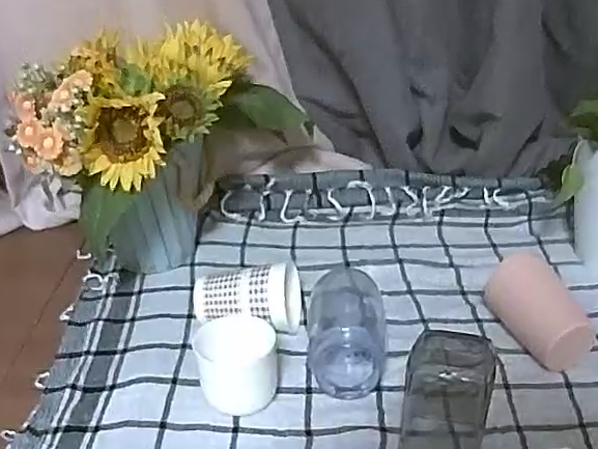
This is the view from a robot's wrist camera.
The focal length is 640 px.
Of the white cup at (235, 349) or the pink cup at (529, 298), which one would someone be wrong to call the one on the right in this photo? the white cup
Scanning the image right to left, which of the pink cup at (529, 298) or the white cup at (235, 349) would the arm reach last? the white cup
